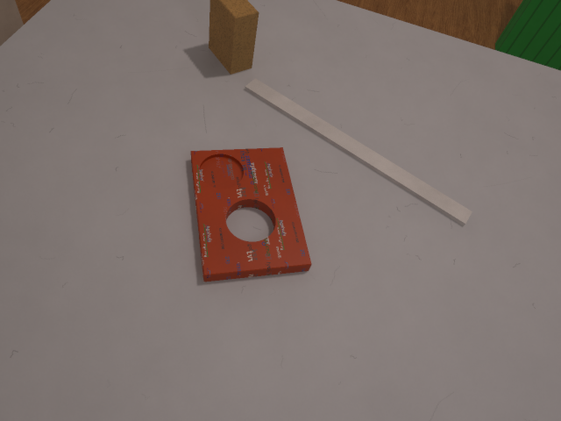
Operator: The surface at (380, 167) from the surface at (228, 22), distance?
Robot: Approx. 8.0 inches
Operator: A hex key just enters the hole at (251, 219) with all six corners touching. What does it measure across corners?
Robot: Approx. 1.6 inches
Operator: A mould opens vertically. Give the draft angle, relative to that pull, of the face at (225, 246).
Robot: Approx. 90°
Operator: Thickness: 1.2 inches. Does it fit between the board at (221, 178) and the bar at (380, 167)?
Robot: Yep
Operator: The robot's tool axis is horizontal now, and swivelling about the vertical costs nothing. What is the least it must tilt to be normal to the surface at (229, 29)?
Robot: Approx. 0°
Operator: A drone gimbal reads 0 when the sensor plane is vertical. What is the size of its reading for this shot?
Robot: Approx. 55°
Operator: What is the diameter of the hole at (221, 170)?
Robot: Approx. 1.5 inches
